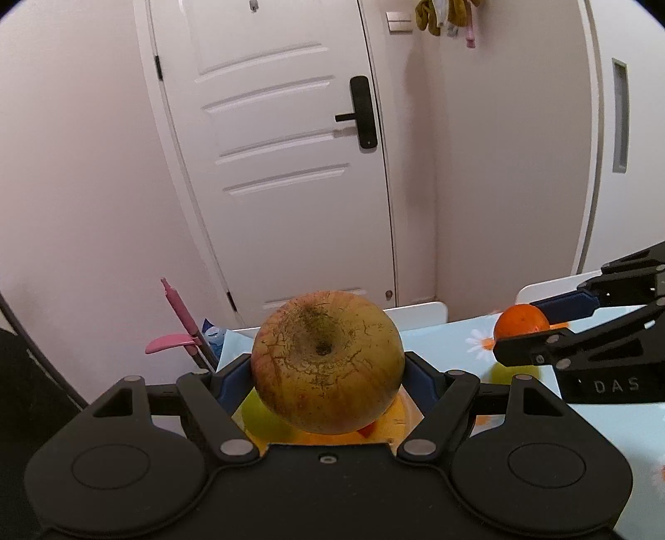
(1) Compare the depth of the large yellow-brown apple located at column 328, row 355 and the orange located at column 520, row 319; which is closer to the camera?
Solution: It's the large yellow-brown apple.
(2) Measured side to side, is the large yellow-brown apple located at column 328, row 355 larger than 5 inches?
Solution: no
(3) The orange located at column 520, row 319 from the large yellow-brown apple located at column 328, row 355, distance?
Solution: They're about 4.8 inches apart.
